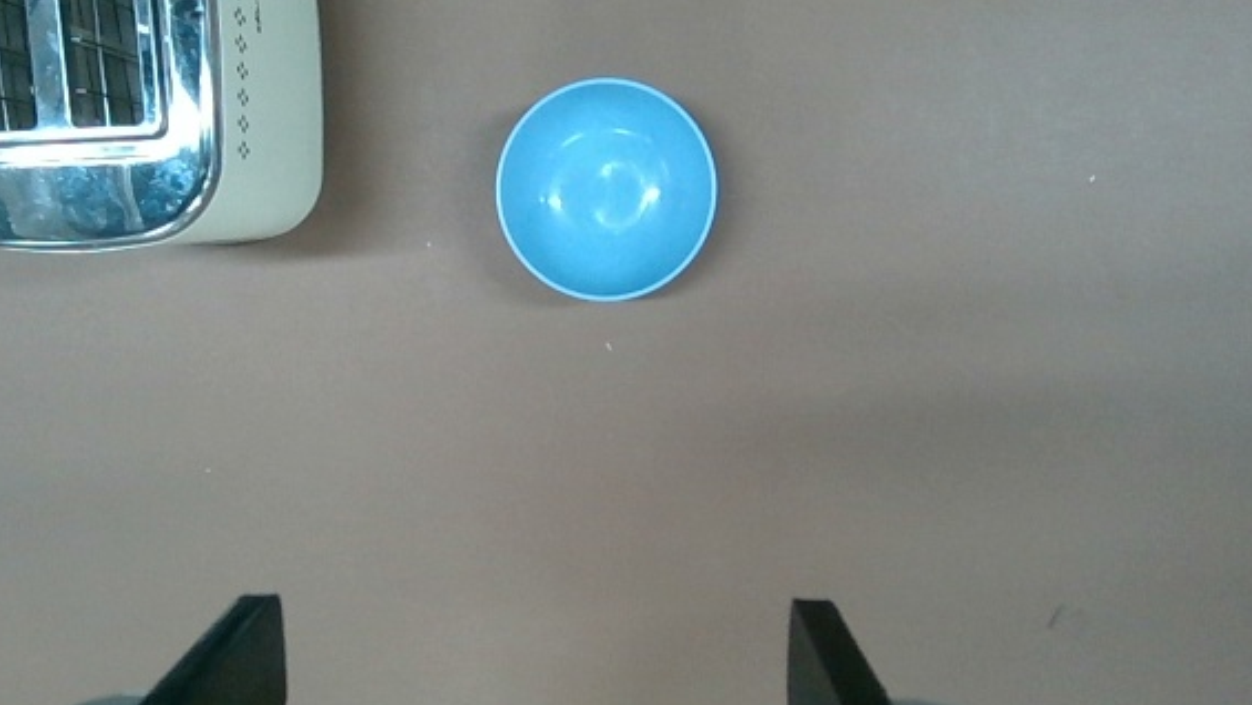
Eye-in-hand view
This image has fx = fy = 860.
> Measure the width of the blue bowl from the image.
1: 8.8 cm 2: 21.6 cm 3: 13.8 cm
3: 13.8 cm
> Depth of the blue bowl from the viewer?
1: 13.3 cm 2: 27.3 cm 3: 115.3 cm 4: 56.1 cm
4: 56.1 cm
